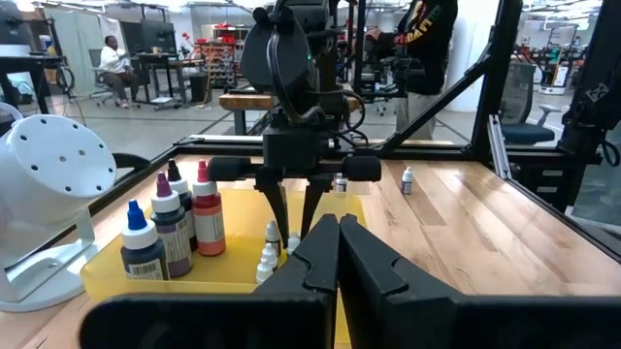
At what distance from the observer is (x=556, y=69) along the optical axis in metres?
3.653

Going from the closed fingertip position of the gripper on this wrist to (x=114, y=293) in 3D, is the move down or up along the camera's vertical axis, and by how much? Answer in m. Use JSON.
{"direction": "down", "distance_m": 0.076}

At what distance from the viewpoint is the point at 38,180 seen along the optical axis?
26.9 centimetres

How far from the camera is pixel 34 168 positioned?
0.274 m

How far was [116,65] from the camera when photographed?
416.0cm

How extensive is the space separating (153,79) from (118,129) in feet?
4.154

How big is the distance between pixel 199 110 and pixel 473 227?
4.506 metres

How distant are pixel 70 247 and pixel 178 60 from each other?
181.53 inches

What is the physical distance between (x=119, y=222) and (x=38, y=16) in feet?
14.595

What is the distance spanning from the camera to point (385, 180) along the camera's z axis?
63.1cm

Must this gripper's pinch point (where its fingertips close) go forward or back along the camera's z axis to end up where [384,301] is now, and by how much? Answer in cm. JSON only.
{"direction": "back", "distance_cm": 5.1}

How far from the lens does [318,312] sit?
0.034m

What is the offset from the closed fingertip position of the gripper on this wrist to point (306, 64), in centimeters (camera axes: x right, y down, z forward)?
(-1.6, -11.5, 15.6)

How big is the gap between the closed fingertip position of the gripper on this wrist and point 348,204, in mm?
303

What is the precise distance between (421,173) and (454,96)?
204mm

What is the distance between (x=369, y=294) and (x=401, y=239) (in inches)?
15.10

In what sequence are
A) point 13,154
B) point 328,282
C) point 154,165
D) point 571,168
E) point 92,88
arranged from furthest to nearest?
point 92,88 → point 571,168 → point 154,165 → point 13,154 → point 328,282

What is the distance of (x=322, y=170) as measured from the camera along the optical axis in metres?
0.334

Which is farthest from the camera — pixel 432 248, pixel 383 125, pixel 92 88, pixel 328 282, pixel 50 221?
pixel 92 88

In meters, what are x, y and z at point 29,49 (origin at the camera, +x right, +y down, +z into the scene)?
(-3.023, -1.367, 3.319)

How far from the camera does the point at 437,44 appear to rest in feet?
5.234

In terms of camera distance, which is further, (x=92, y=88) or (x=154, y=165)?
(x=92, y=88)

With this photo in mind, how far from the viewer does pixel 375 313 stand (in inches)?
2.53

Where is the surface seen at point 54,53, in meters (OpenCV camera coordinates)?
(-2.906, -1.399, 3.496)

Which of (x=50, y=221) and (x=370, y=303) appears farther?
(x=50, y=221)

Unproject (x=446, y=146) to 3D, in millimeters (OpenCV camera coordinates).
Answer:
(342, -80, 802)

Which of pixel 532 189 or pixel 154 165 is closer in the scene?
pixel 154 165
